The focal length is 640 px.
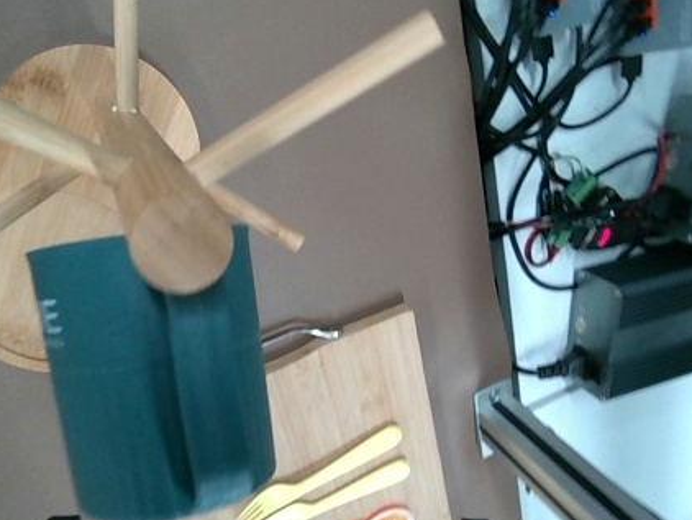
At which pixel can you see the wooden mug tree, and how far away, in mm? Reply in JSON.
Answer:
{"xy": [135, 176], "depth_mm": 171}

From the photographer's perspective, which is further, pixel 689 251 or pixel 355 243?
pixel 689 251

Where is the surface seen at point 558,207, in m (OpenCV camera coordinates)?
(0.180, -0.043, 0.557)

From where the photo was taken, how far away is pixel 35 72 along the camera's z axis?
36.8 centimetres

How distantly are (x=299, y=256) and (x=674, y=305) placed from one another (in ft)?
1.12

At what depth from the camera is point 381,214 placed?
49.6 cm

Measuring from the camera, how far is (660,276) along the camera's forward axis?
563 mm

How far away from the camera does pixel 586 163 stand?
1.829 ft

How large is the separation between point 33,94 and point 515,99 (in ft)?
1.13

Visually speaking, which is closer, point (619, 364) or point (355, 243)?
point (355, 243)

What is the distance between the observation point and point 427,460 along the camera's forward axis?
0.58 m

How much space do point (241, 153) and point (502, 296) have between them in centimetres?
43.3

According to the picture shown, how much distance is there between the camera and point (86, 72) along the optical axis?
0.38 metres

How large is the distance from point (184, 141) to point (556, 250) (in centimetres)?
33.7

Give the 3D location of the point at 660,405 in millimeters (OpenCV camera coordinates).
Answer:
(350, 164, 715)

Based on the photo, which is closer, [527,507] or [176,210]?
[176,210]

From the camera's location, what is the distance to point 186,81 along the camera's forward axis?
1.349ft

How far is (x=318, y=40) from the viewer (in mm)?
437
